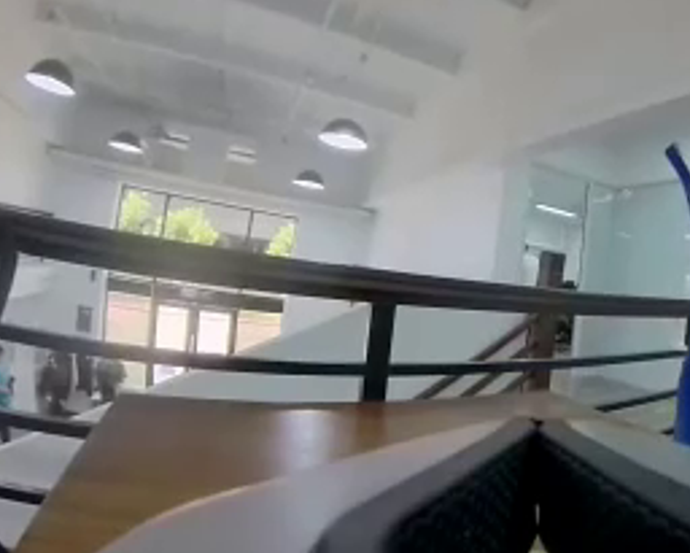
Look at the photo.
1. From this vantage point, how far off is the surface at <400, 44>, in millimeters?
4213 millimeters
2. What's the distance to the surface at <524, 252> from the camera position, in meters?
3.779 meters
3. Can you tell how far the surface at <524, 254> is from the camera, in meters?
3.811 meters
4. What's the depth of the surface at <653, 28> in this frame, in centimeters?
167.9 centimeters
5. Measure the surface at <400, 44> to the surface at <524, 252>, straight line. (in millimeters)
2732 millimeters
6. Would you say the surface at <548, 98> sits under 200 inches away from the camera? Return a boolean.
True
